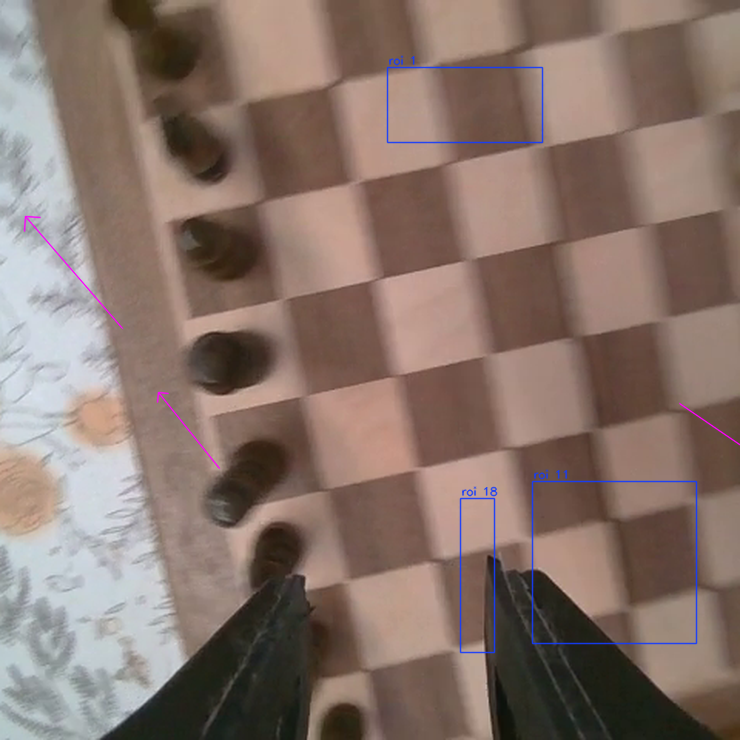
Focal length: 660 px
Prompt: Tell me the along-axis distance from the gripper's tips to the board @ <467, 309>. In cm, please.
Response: 13

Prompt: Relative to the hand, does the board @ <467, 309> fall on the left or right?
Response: right

